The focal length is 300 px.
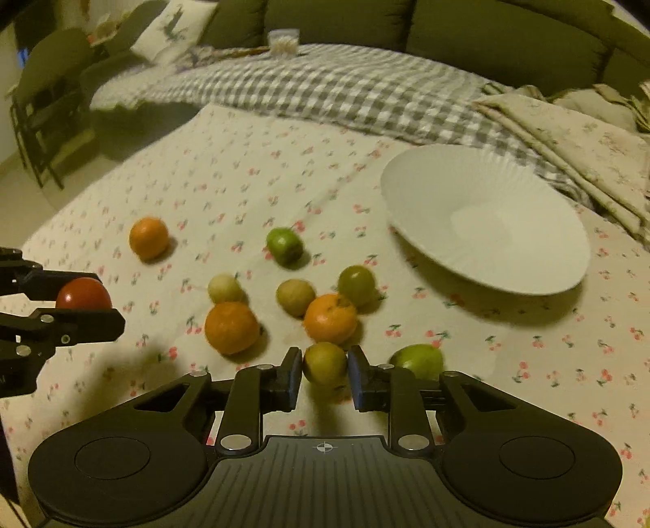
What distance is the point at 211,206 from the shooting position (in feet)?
1.00

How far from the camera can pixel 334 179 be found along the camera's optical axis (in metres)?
0.32

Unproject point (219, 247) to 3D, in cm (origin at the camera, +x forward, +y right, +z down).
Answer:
(26.0, -9.5, -3.0)

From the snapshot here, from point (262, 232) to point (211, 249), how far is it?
4.9 centimetres

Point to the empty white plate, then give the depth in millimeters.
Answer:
(540,268), 207 millimeters

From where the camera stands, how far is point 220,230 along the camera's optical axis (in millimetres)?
275

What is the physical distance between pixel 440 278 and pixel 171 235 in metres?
0.26

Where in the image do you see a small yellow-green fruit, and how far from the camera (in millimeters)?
(324, 364), 133 millimeters

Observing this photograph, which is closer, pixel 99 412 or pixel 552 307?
pixel 99 412

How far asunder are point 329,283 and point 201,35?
1346 millimetres

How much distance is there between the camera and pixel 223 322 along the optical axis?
18.0cm

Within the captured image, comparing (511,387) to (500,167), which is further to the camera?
(500,167)

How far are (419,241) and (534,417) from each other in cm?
17.2

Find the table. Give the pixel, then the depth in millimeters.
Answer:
(244, 195), 311 millimeters

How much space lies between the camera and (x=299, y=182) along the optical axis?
31.8cm

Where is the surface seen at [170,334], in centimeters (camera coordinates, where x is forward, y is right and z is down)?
(20.4, -11.7, 4.0)

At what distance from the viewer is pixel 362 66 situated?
1.553 ft

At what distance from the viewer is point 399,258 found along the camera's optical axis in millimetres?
244

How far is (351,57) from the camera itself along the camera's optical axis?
1.925ft

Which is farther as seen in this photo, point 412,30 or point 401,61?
point 412,30
